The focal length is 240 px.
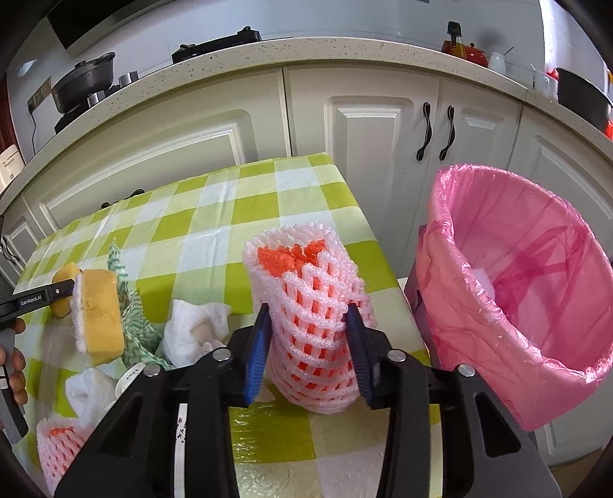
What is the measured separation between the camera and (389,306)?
0.582ft

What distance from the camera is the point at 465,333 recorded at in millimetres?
106

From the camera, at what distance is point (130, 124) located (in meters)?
0.277

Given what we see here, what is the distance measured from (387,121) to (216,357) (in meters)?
0.448

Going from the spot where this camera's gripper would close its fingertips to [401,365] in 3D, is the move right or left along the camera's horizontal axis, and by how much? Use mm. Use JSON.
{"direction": "right", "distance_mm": 31}

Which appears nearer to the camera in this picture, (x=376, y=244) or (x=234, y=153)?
(x=376, y=244)

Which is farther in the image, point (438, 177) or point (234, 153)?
point (234, 153)

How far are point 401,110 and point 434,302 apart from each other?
0.384 metres

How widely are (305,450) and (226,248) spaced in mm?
196

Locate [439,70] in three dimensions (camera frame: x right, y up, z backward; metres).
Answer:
(0.229, 0.320, -0.270)

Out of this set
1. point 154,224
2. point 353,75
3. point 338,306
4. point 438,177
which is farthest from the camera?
point 353,75

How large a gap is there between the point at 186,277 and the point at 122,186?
339mm

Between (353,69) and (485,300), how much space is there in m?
0.382

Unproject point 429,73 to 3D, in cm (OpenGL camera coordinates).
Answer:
(22.3, 33.1, -29.7)

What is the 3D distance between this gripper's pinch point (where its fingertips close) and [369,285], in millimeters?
82

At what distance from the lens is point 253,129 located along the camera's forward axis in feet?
1.155

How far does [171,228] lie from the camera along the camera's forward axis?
267 millimetres

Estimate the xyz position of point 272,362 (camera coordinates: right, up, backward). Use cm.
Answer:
(-1.9, -5.9, -11.7)

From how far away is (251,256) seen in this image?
12.2 centimetres

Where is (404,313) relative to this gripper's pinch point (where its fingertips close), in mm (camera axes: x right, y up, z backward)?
(75, -11, -42)

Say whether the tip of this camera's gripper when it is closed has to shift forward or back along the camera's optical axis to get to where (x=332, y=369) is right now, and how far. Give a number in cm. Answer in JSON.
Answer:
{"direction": "back", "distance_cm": 2.4}

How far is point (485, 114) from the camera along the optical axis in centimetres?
35.7

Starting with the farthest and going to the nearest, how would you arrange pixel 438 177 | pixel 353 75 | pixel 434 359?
pixel 353 75 → pixel 438 177 → pixel 434 359

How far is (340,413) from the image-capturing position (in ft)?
0.410

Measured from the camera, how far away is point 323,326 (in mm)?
102

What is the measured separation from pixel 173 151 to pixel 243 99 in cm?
15.5

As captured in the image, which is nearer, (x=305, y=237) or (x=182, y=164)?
(x=305, y=237)
